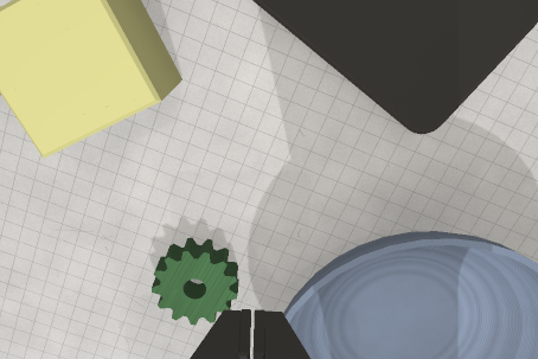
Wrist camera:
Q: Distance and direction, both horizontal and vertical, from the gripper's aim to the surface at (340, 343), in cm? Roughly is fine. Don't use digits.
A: right: five centimetres and down: ten centimetres
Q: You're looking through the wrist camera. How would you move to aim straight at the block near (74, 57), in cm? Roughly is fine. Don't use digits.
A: left: six centimetres and up: six centimetres
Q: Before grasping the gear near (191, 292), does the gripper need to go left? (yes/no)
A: yes
